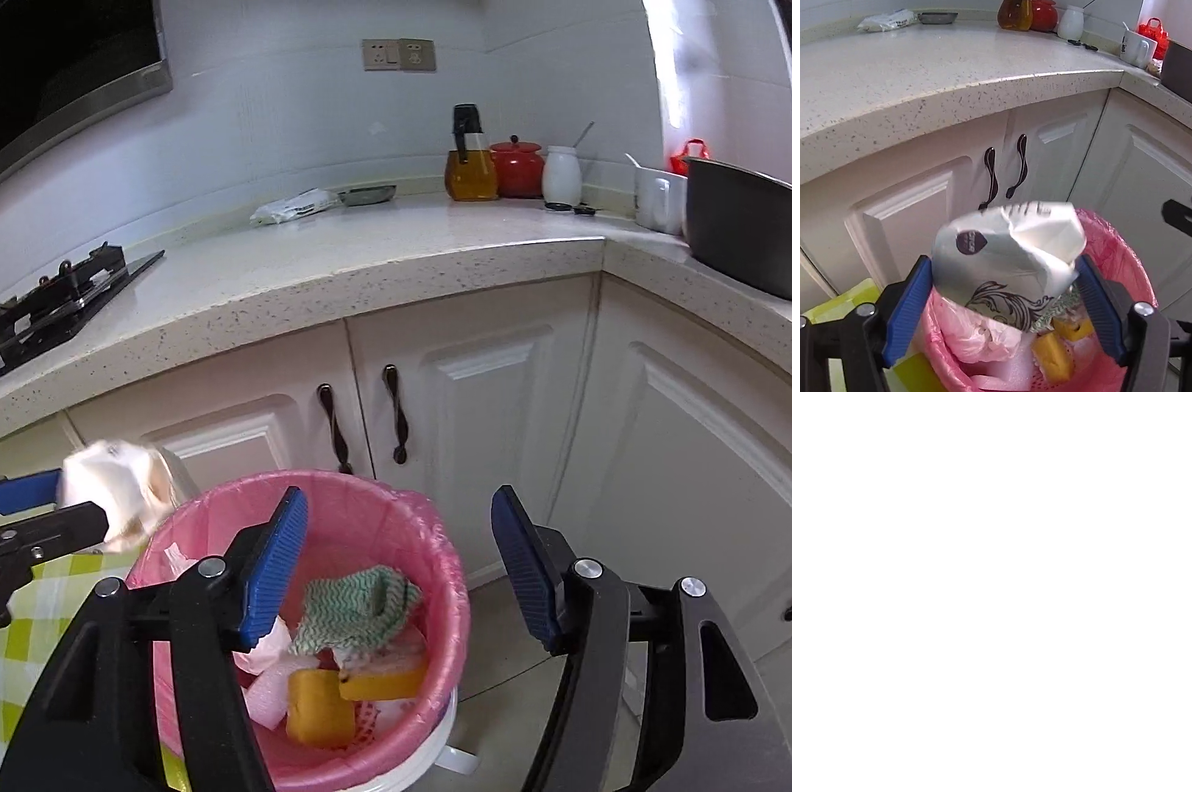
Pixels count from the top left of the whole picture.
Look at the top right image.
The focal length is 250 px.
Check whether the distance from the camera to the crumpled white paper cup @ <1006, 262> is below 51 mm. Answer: No
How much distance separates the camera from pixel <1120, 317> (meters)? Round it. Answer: About 0.07 m
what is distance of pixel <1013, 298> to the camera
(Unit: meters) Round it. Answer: About 0.10 m
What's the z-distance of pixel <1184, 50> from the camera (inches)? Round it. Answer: About 13 in
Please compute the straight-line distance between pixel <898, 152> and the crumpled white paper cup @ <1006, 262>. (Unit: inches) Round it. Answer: About 7 in
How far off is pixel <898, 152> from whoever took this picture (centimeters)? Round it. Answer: About 23 cm
